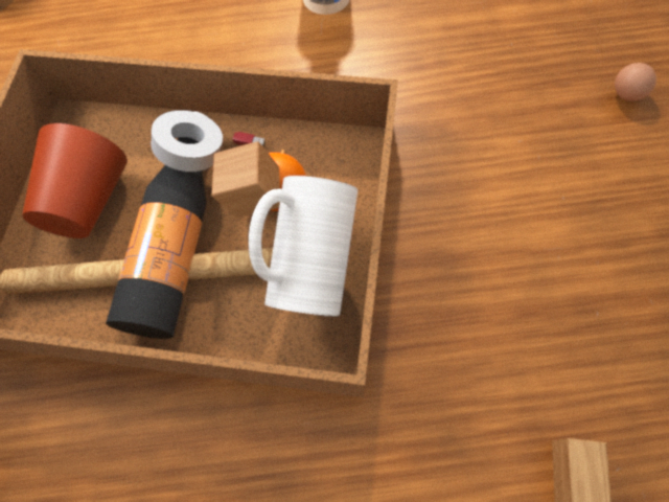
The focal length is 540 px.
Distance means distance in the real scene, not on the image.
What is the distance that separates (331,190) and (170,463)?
27.9 centimetres

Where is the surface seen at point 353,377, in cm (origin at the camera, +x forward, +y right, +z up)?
(42.3, 1.5, -9.9)

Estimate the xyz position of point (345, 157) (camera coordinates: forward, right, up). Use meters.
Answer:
(0.585, 0.012, 0.102)

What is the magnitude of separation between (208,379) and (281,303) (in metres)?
0.126

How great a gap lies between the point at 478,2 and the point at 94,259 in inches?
21.40

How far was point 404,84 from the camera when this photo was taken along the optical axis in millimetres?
623

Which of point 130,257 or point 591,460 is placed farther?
point 130,257

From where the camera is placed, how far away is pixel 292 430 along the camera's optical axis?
1.578 feet

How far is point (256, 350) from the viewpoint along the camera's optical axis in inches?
19.95

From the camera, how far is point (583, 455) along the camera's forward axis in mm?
426

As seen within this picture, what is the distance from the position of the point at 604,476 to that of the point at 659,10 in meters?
0.553

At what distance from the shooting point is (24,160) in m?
0.582

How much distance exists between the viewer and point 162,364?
46.5 cm

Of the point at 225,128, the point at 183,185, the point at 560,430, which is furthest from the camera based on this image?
the point at 225,128

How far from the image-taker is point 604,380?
487 millimetres

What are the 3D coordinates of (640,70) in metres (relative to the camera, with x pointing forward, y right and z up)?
(0.569, 0.325, 0.192)

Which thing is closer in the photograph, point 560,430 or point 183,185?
point 560,430

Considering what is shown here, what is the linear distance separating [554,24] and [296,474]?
0.585m

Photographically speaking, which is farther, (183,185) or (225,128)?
(225,128)

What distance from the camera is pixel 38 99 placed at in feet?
1.947

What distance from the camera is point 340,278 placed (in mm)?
449

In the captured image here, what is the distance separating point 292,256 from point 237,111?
0.247 metres

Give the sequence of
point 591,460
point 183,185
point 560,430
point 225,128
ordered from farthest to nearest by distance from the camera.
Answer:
point 225,128 > point 183,185 > point 560,430 > point 591,460
